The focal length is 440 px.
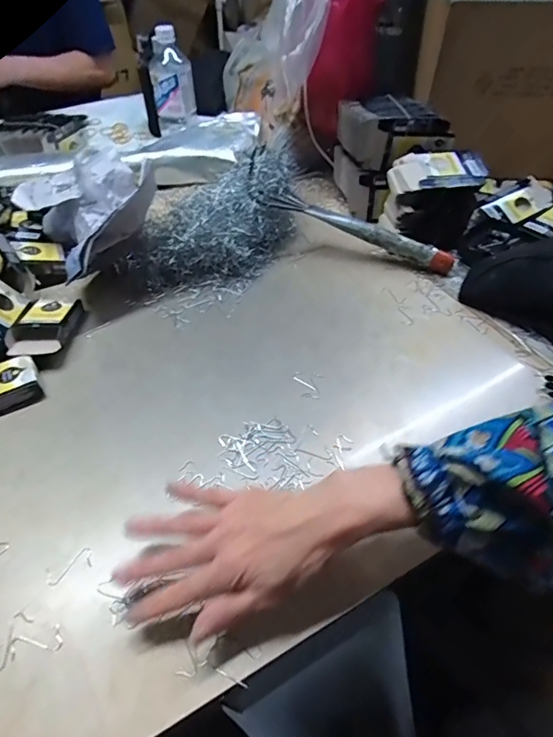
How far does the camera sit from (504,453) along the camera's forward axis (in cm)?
27.7

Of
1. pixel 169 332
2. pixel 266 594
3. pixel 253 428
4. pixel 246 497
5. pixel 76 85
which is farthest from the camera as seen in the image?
pixel 76 85

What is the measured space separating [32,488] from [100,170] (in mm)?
406

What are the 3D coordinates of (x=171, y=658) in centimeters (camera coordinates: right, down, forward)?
(-7.4, 20.5, 31.1)

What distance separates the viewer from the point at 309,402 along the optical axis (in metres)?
0.463

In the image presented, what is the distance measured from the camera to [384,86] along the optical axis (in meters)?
0.667

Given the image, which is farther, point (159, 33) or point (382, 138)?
point (159, 33)

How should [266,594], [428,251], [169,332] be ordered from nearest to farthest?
1. [266,594]
2. [169,332]
3. [428,251]

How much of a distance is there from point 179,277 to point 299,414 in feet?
0.883

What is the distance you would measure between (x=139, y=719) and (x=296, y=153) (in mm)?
818

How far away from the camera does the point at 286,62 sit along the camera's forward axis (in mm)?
605

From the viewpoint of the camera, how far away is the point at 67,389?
47.6cm

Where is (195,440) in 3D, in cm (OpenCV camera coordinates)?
(-8.0, 7.1, 43.4)

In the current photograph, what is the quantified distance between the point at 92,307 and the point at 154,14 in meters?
2.411

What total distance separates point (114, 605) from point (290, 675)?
140 mm

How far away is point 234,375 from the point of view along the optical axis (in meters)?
0.492

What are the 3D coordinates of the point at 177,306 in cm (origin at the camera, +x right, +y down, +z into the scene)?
(-12.7, -7.9, 56.5)

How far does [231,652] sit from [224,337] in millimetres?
324

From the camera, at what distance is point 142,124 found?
962 mm

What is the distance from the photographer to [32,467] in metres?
0.415

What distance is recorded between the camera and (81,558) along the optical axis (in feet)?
1.175

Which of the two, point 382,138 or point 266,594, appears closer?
point 266,594
